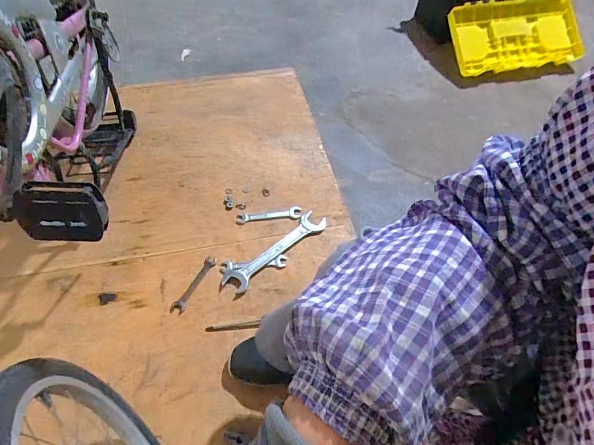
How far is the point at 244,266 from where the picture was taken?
83.9cm

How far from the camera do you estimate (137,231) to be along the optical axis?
871 millimetres

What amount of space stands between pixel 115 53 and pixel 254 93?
0.45 m

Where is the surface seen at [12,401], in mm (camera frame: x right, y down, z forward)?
(-300, 189, 375)

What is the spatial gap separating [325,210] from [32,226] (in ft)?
2.12

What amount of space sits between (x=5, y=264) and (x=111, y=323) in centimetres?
29.4

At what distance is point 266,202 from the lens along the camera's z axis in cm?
94.0

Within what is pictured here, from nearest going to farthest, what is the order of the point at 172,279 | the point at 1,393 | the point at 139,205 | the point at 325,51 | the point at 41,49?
the point at 1,393 → the point at 41,49 → the point at 172,279 → the point at 139,205 → the point at 325,51

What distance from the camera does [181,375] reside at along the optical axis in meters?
0.72

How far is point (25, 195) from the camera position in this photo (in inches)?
15.31

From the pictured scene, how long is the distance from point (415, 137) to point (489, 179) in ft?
3.08

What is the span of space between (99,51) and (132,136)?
10.38 inches

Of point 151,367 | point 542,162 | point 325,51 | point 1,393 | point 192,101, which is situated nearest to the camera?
point 542,162

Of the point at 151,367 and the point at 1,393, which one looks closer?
the point at 1,393

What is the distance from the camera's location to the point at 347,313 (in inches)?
9.48

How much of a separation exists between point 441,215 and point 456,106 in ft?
3.50

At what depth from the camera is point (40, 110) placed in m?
0.52

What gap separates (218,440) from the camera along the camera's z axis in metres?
0.66

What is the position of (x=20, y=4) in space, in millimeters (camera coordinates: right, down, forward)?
(-394, -310, 507)

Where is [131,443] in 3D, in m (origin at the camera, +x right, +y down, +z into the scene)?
(-0.272, 0.361, 0.596)

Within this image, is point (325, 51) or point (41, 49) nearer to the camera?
point (41, 49)

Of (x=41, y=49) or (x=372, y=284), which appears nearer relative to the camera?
(x=372, y=284)

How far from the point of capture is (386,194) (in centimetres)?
101.1
